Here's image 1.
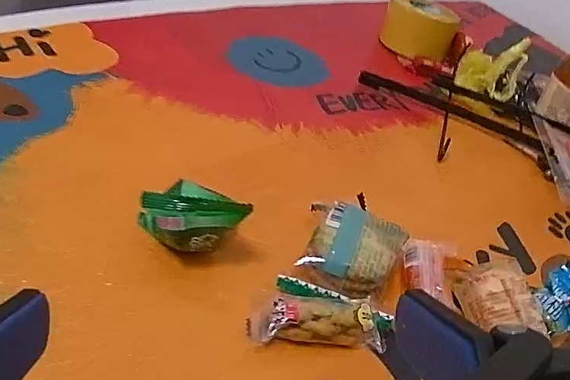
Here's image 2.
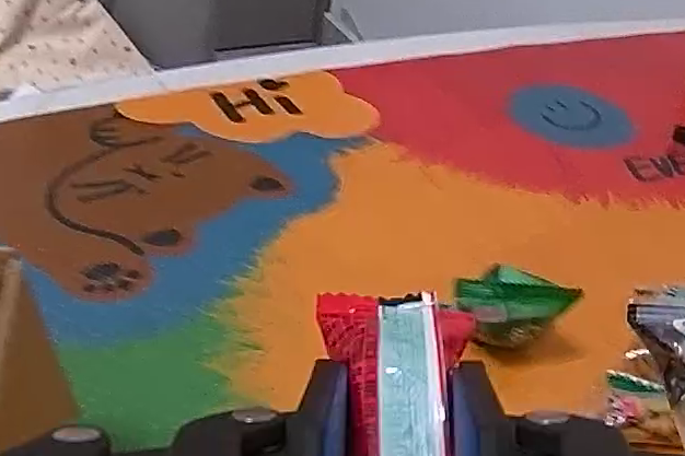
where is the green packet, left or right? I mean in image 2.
Right
